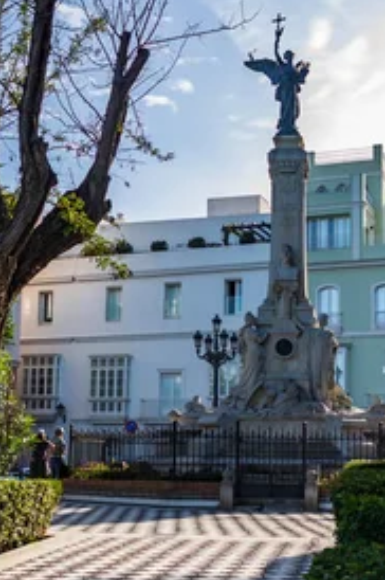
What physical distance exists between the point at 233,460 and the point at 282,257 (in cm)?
641

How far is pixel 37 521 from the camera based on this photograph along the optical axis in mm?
14130

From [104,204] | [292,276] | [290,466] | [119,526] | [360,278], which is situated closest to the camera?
[104,204]

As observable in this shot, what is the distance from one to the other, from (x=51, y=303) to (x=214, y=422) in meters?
24.2

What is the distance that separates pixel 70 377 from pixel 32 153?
122 feet

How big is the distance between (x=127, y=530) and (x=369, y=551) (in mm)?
11543

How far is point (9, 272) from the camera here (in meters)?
11.2

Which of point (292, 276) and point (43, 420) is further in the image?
point (43, 420)

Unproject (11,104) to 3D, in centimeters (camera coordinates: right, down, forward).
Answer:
(-231, -236, 1257)

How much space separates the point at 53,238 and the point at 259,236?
3643 centimetres

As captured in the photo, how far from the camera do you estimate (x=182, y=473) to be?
955 inches

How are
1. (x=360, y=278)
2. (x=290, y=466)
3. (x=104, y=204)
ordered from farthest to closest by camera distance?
(x=360, y=278) > (x=290, y=466) > (x=104, y=204)

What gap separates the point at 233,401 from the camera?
26.5 metres

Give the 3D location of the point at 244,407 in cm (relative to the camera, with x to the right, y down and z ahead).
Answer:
(142, 322, 2616)

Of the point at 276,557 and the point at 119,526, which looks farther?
the point at 119,526

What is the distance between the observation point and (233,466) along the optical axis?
2348 cm

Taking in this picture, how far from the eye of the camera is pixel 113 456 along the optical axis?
91.9 ft

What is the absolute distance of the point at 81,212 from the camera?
11.0 meters

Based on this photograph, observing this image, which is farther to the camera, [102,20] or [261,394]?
[261,394]

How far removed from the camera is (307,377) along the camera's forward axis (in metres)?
26.4

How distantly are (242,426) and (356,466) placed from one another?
7.98 meters

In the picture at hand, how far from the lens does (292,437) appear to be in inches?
968

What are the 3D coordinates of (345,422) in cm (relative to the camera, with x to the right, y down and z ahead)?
(402, 347, 2491)
